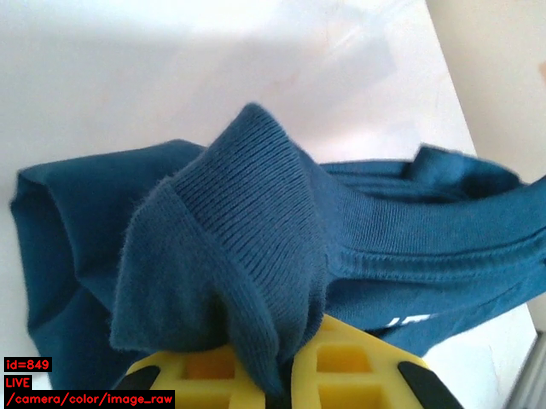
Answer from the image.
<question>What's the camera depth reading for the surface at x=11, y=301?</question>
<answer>166 millimeters</answer>
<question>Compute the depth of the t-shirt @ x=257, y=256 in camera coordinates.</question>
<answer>60 millimeters</answer>
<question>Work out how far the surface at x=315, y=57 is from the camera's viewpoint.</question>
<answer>365 millimeters</answer>
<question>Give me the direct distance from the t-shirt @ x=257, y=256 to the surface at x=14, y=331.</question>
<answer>172 millimeters</answer>
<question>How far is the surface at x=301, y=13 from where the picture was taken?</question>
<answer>367 millimeters</answer>
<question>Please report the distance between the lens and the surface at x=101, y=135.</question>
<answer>210 millimeters</answer>
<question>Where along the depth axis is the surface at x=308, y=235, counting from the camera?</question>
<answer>68 millimeters</answer>
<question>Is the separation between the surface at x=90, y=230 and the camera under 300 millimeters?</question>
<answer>yes</answer>
